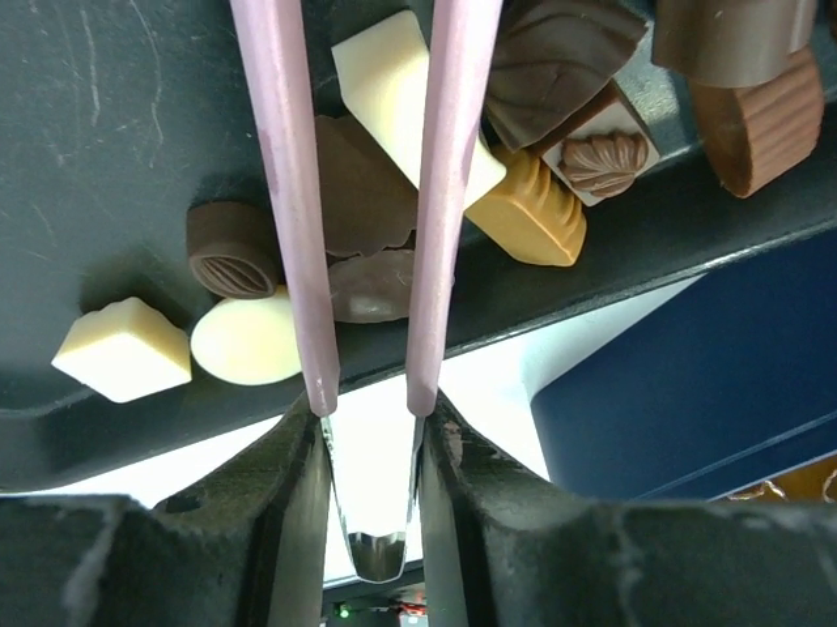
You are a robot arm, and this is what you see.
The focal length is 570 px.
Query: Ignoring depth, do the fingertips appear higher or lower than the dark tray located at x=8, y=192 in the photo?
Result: In the photo, the fingertips appear lower than the dark tray located at x=8, y=192.
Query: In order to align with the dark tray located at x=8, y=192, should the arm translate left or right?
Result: That's left.
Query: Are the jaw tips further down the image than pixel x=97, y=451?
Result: No.
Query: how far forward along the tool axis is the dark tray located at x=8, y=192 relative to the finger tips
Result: That'd be 0.8 in.
